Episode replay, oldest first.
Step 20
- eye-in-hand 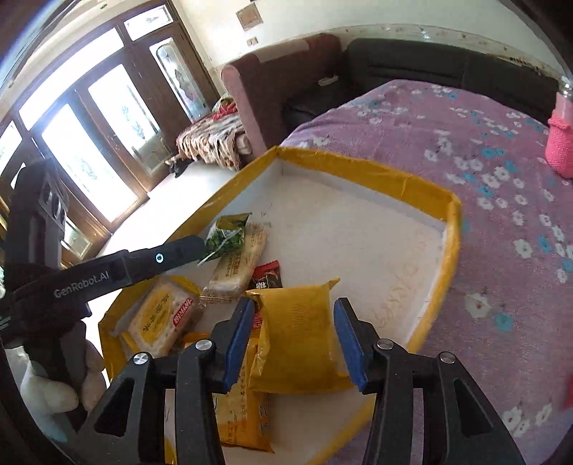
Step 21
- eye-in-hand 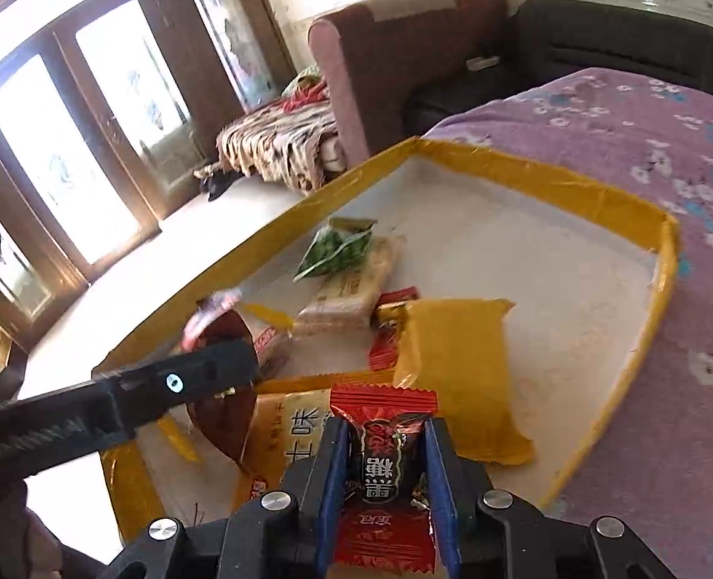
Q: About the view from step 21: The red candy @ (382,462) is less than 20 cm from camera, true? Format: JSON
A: {"estimate": true}
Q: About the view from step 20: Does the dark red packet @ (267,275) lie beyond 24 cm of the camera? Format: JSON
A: {"estimate": false}
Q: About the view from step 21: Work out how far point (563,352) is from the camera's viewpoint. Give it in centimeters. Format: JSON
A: {"estimate_cm": 16.7}
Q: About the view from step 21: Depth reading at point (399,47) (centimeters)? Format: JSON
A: {"estimate_cm": 115.3}
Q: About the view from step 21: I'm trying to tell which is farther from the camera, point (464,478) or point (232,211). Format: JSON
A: {"estimate": "point (232,211)"}
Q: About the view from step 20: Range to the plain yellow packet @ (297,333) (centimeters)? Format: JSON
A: {"estimate_cm": 12.1}
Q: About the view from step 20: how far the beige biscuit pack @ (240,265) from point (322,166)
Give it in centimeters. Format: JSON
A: {"estimate_cm": 14.0}
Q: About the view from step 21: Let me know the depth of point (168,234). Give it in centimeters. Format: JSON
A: {"estimate_cm": 241.1}
